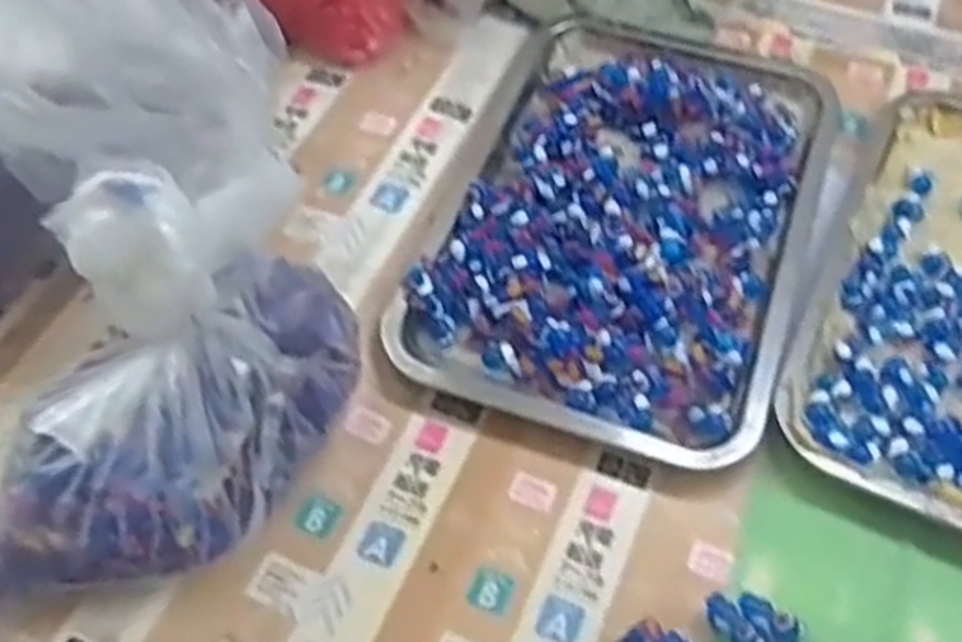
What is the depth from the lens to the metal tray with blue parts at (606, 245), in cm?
62.6
